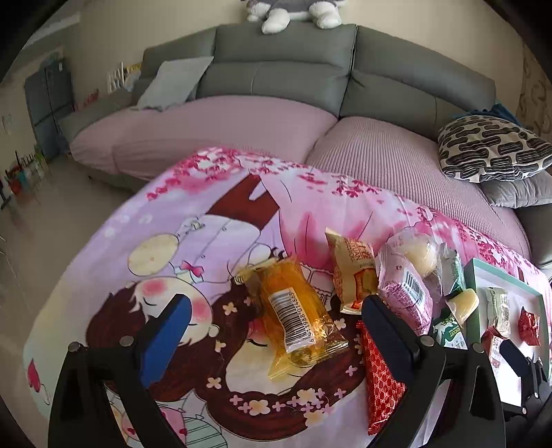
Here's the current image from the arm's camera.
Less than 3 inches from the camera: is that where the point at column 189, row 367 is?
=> No
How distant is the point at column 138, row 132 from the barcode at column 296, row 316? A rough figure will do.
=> Around 33 inches
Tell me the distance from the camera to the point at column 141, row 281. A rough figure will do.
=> Around 8 inches
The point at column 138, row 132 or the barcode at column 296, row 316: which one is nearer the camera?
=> The barcode at column 296, row 316
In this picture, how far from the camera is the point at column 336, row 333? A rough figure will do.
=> Around 6 inches
